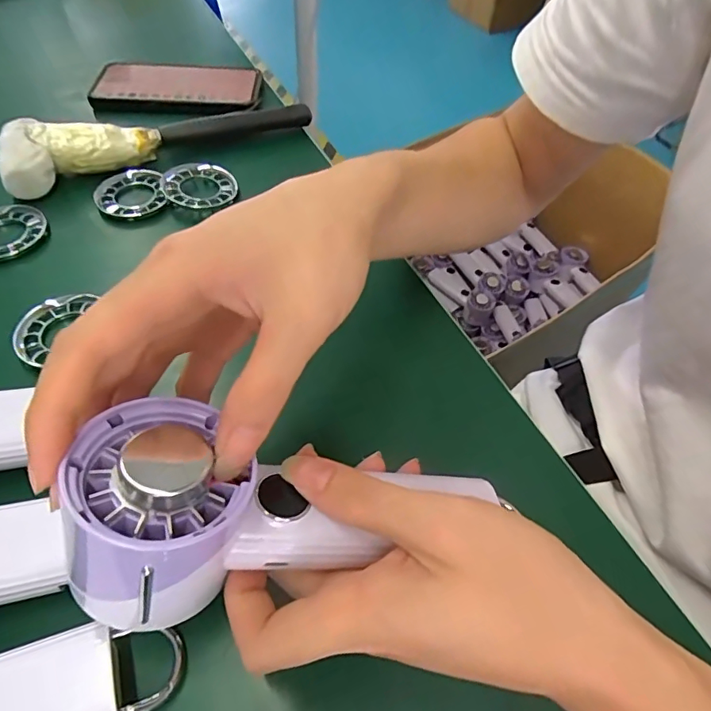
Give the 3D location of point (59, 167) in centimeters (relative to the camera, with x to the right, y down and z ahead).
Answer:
(-23.0, -14.7, 38.2)

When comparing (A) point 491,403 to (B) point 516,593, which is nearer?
(B) point 516,593

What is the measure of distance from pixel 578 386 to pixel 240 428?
0.310m

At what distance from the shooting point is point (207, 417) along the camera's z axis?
192 mm

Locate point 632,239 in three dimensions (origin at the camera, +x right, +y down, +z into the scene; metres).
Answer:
(0.668, -0.280, 1.180)

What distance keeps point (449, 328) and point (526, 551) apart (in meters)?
0.193

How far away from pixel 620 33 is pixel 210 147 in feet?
1.062

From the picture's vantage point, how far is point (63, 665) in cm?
18.5

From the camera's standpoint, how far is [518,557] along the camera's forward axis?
0.164 meters

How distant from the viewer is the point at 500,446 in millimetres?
314

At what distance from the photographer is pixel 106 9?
635mm

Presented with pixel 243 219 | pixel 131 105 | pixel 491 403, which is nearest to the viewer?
pixel 243 219

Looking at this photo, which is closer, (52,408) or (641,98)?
(52,408)

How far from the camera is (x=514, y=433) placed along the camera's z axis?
31.7 centimetres

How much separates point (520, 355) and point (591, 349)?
0.300m

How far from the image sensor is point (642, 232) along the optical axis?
117.6 cm

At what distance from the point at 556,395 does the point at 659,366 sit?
4.76 inches

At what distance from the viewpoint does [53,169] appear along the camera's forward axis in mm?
378

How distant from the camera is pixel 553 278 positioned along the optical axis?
120.1cm

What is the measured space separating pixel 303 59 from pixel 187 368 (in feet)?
3.205

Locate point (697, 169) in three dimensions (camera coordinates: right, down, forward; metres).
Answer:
(0.168, -0.092, 0.242)

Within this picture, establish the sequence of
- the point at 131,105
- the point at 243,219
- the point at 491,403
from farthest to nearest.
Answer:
1. the point at 131,105
2. the point at 491,403
3. the point at 243,219

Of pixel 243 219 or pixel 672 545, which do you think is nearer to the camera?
pixel 243 219
